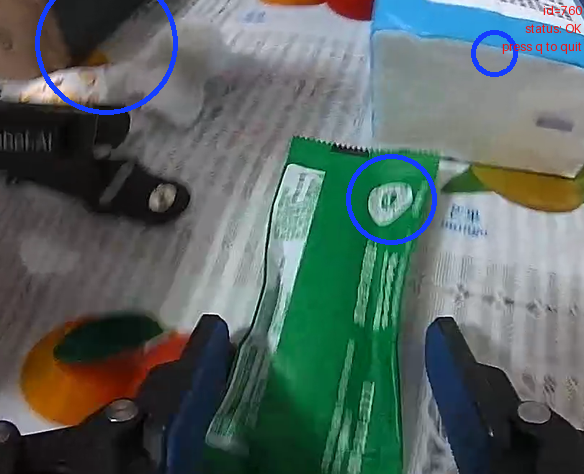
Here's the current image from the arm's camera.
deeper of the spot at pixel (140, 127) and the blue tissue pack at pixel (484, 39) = The spot at pixel (140, 127)
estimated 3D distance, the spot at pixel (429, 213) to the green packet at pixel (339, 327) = 2.2 inches
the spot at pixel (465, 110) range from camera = 5.6 inches
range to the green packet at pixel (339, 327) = 4.9 inches
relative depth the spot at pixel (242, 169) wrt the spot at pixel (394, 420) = 2.3 inches
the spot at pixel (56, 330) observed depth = 5.4 inches
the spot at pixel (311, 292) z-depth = 5.1 inches
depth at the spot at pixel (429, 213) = 5.9 inches
